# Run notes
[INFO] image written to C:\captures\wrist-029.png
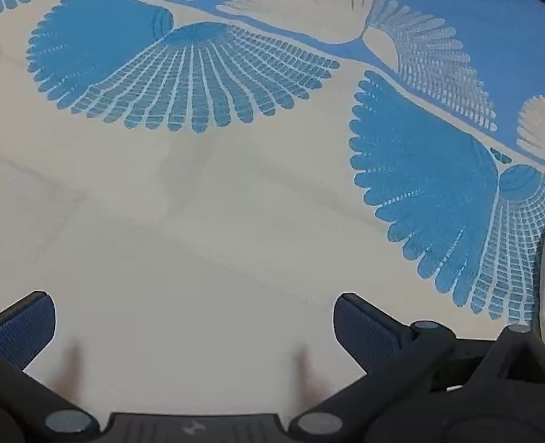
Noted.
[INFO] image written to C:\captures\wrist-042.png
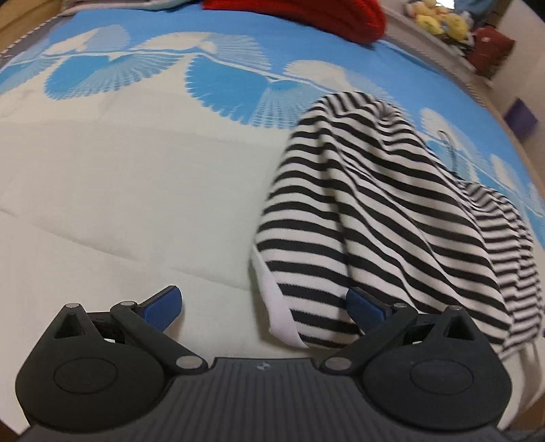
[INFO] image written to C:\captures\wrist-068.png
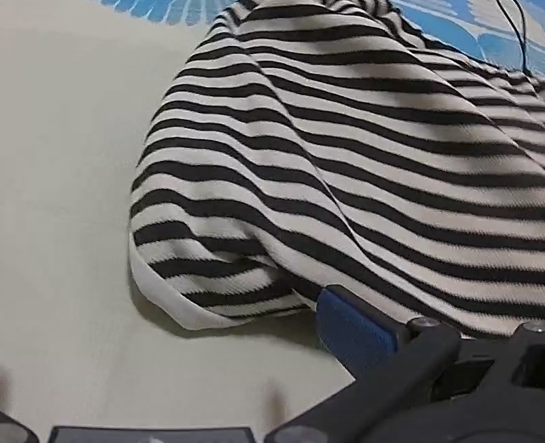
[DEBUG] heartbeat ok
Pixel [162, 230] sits 214 millimeters from the camera.
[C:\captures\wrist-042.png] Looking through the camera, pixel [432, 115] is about 478 millimeters away.
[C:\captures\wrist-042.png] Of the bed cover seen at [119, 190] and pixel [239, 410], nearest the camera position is pixel [239, 410].
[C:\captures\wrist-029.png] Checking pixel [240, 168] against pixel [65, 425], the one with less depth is pixel [65, 425].
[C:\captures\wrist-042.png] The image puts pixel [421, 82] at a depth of 616 millimeters.
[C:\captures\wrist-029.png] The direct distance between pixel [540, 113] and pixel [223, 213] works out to 347 millimeters.
